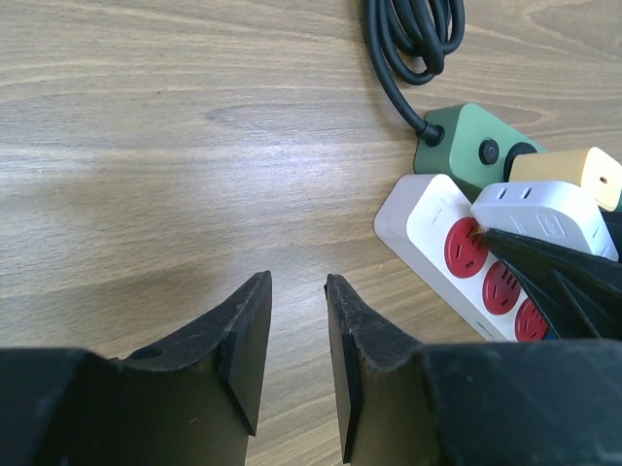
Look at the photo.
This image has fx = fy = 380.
How far is the surface at (420, 233) located from the surface at (251, 223), in metres? Leave out the unit.
0.092
Tell me how far into the scene the surface at (108, 304) sits, measured from the camera. Answer in metres. Leave out the unit.
0.165
I need to know which of the surface at (351, 211) and the surface at (180, 285) is farther from the camera.
surface at (351, 211)
Could you estimate how far the surface at (545, 273) is from the camera, in metres? Leave out the unit.
0.188
does the camera sit more than 0.09 m from the surface at (420, 233)
Yes
Looking at this photo, what's the depth of the surface at (397, 26), in metres? Leave out the unit.
0.214
